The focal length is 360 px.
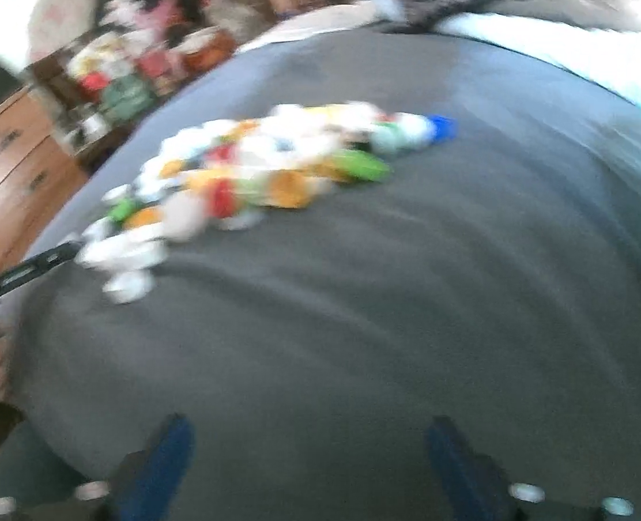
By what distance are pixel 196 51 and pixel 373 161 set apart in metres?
1.567

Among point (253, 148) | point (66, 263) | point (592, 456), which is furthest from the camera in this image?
point (66, 263)

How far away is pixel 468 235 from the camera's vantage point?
0.647ft

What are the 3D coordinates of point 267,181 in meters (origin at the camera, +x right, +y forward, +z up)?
(-0.038, 0.256, 0.059)

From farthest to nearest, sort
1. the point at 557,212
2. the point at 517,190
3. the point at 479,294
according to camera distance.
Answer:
the point at 517,190 > the point at 557,212 > the point at 479,294

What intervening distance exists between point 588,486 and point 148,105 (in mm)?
1670

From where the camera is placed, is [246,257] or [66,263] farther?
[66,263]

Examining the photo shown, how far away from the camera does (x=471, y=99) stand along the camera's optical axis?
34.2cm

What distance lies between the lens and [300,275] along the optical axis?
0.202m

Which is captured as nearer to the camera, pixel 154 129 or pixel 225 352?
pixel 225 352

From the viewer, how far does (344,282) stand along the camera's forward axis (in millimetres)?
191

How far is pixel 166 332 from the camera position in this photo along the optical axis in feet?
0.650

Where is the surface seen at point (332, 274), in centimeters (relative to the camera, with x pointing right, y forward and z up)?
(0.7, 19.7, -0.7)

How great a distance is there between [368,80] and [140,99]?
1.252 meters

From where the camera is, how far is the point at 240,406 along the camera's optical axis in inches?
6.07

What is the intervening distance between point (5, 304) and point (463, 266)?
1.695ft

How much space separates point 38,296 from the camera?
301 mm

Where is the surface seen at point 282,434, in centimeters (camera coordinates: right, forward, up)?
(-1.6, 14.1, -7.5)

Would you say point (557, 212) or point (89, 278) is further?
point (89, 278)

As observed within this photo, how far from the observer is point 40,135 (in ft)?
2.716

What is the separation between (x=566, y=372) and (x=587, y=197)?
0.480 feet

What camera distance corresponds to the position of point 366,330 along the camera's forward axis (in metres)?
0.166

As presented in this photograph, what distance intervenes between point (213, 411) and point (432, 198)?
0.187 meters
